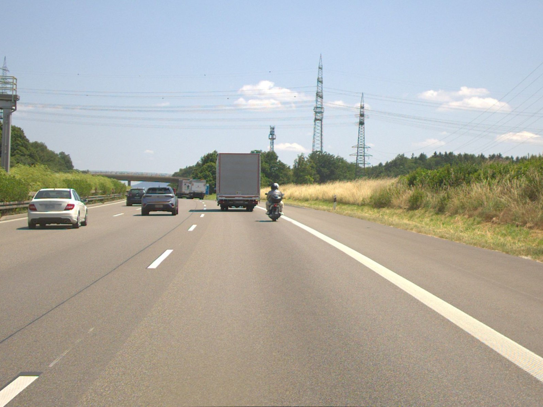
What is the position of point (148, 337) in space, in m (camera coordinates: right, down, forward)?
(-1.22, 1.32, 11.56)

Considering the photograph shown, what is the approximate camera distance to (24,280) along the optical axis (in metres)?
18.1

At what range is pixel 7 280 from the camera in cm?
1804

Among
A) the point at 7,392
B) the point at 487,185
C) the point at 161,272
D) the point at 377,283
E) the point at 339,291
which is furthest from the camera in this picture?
the point at 487,185

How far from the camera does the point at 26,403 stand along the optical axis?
26.7 ft

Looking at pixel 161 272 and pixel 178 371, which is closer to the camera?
pixel 178 371

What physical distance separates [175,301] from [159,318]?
6.20 feet

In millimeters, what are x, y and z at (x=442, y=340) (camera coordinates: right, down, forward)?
(1692, 1351, 11529)

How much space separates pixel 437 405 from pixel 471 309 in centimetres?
630

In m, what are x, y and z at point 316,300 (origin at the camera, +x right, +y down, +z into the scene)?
(0.59, 1.26, 15.27)

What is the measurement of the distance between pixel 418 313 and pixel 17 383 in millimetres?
6113

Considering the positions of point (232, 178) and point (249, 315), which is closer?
point (249, 315)

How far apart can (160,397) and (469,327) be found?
5.02m

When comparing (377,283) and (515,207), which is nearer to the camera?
(377,283)

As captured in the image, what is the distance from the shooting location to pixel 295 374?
9.25 meters

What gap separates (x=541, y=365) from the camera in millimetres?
9852

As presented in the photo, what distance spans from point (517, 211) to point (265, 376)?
33.7m

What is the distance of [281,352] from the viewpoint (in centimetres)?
1054

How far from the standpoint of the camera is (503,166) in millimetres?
51192

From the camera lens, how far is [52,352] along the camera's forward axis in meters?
10.5

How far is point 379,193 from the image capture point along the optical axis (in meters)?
77.6

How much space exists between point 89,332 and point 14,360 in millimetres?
1882

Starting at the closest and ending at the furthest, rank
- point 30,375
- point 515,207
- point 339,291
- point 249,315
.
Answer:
point 30,375
point 249,315
point 339,291
point 515,207
